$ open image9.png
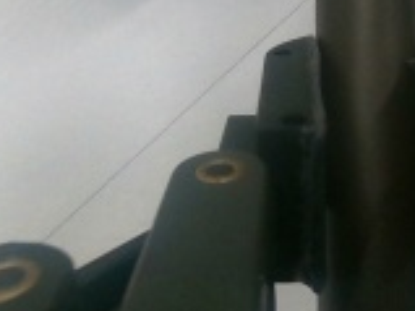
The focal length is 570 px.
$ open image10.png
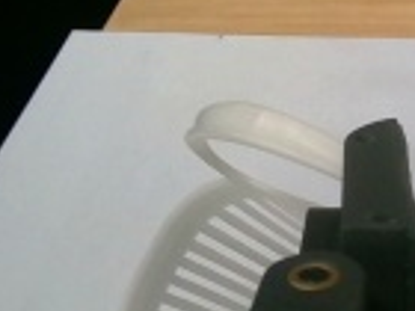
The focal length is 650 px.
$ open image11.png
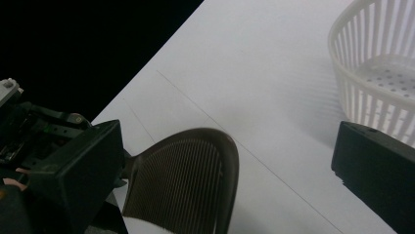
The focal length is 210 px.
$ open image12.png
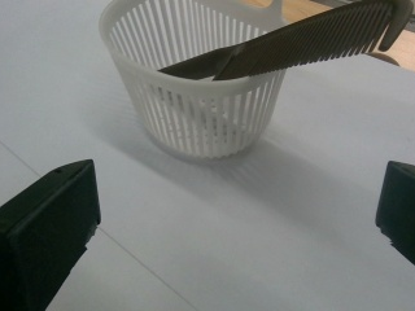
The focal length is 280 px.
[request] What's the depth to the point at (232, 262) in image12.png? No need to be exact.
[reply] 198 mm
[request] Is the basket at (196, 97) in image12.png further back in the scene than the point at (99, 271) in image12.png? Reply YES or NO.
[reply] NO
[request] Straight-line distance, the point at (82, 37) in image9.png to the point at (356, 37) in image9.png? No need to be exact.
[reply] 195 mm
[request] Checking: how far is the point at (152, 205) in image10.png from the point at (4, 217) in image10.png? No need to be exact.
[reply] 157 mm
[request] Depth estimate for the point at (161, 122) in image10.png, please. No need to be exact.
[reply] 446 mm
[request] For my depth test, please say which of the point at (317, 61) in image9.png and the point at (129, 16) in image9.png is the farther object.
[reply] The point at (129, 16) in image9.png
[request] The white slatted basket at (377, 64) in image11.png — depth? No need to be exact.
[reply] 228 mm
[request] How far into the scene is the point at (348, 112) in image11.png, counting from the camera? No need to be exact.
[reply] 200 mm
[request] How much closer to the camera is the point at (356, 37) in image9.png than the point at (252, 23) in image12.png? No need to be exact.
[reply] 112 mm
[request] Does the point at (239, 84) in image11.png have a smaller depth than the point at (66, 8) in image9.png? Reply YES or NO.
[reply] NO
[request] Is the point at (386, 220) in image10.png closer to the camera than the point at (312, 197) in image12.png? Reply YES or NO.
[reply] YES
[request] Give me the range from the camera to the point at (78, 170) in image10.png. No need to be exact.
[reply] 485 mm
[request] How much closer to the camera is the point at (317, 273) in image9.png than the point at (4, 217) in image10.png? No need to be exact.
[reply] 430 mm
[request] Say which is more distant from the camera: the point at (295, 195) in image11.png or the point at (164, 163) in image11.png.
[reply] The point at (295, 195) in image11.png
